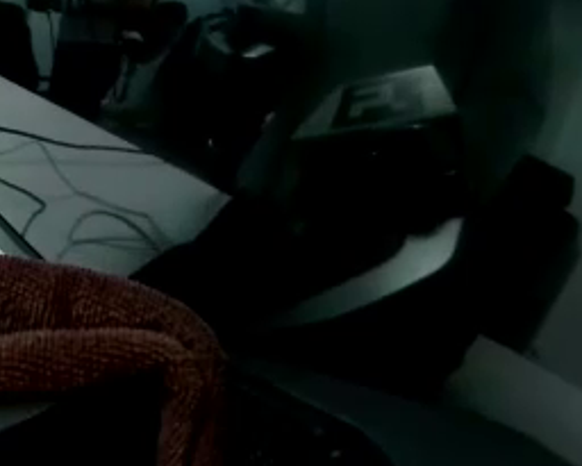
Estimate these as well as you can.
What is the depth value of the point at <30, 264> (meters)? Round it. 0.07
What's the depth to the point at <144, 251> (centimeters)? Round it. 11
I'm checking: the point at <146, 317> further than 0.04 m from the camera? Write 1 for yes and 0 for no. 1
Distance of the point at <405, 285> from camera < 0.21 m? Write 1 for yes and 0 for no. 1
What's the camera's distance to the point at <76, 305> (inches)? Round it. 3
